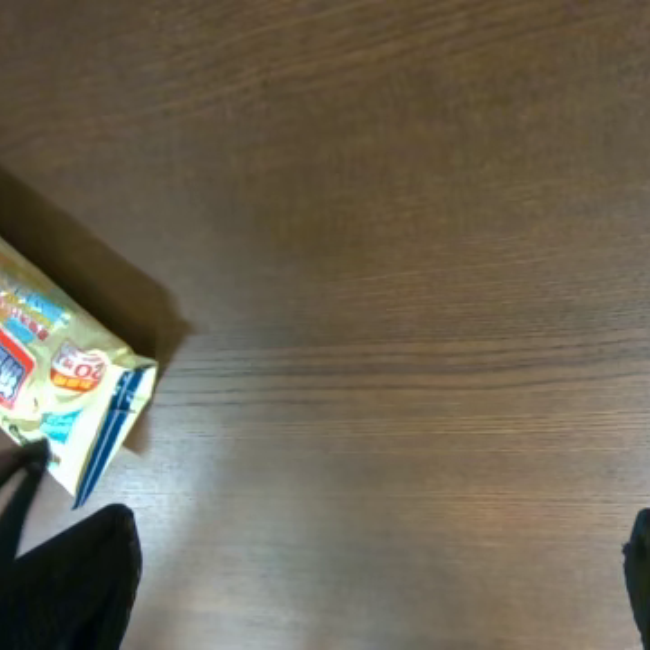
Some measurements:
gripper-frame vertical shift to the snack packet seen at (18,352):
9.1 centimetres down.
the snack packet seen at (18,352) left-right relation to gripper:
Left.
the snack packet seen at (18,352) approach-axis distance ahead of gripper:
23.8 centimetres.
